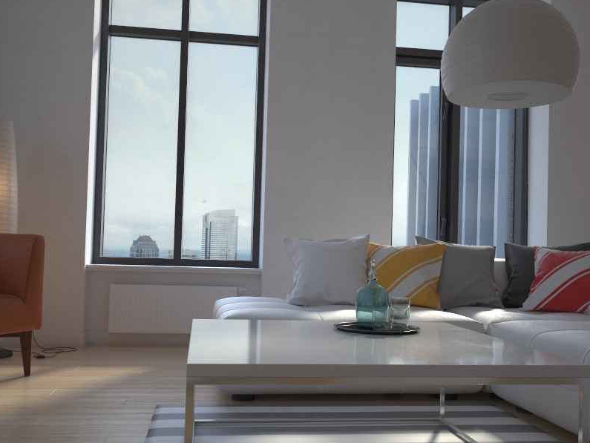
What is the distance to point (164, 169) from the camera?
5372 millimetres

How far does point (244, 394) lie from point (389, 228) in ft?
7.58

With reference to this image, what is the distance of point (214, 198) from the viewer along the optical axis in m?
5.42

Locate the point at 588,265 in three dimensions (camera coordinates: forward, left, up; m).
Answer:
(3.75, -1.68, -0.25)

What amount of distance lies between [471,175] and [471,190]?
0.13m

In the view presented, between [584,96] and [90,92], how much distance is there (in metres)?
3.92

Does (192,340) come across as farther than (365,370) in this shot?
Yes

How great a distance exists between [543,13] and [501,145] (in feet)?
10.4

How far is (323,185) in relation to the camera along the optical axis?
507 cm

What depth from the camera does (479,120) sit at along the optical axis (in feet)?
18.9

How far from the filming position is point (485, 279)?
13.1 feet

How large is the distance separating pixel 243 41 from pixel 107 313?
243cm

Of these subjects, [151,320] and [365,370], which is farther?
[151,320]

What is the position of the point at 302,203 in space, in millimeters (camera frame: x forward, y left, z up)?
(5045, -57, 136)

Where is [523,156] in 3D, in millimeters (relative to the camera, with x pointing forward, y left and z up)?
(5680, -1973, 563)

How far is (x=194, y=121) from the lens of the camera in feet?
17.8

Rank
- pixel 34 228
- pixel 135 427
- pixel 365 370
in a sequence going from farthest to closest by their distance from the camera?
pixel 34 228 > pixel 135 427 > pixel 365 370

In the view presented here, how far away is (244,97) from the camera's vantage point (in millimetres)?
5487

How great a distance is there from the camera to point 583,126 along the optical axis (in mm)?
5401

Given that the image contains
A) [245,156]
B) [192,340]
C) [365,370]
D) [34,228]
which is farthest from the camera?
[245,156]

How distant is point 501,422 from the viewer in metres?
2.86

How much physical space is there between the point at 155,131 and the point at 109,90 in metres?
0.49

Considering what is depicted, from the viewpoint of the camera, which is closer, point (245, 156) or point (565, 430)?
point (565, 430)
